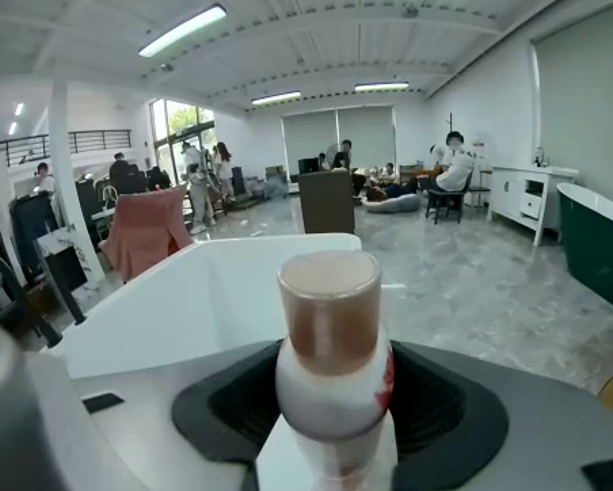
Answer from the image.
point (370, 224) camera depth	8.7 ft
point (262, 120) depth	17.0 ft
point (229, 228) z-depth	11.3 ft
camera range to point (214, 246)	2.8 ft
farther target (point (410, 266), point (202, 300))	point (410, 266)
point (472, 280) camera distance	3.8 ft
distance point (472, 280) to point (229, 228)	11.2 ft
